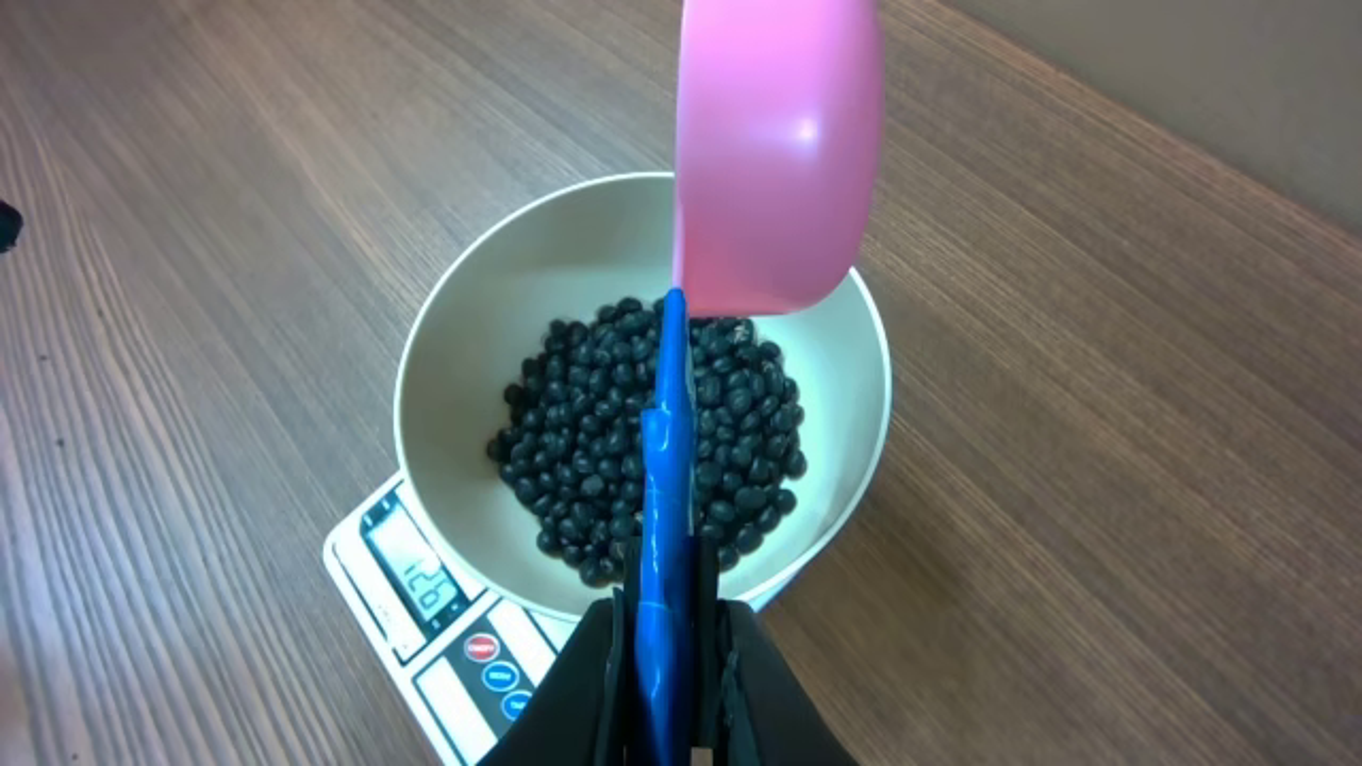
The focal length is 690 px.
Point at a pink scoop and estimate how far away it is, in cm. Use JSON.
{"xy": [782, 56], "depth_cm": 12.0}
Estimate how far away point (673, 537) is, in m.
0.088
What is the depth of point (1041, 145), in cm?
37.6
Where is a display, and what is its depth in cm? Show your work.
Location: (418, 571)
Edges: (386, 519), (442, 610)
Size in the image = sqrt((442 - 386)**2 + (610 - 519)**2) = 107 px
Real size ~ 4.9 cm
Depth = focal length * real size / size in the image = 690 * 4.9 / 107 = 31.6 cm
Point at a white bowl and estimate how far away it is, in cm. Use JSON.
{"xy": [575, 254], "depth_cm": 29.0}
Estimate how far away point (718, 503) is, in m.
0.263
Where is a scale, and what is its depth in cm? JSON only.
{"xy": [464, 647], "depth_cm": 28.2}
